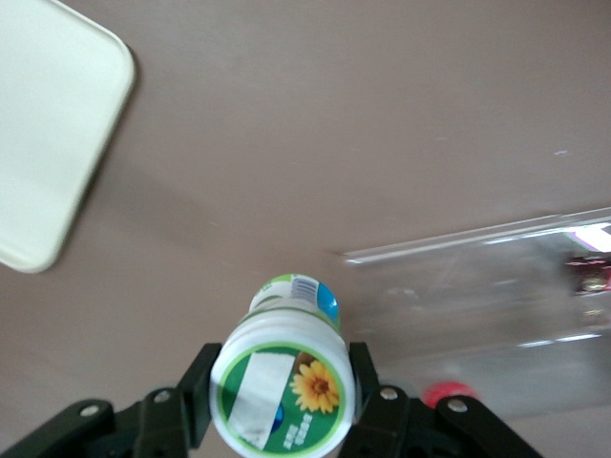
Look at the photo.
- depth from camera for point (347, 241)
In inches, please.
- ~15.4 in
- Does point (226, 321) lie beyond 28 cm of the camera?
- yes
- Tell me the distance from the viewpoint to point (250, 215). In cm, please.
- ~38.7 cm
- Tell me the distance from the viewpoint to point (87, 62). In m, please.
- ~0.356 m
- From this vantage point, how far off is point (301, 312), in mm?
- ~142 mm
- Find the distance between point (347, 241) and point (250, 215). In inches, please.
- ~4.2 in
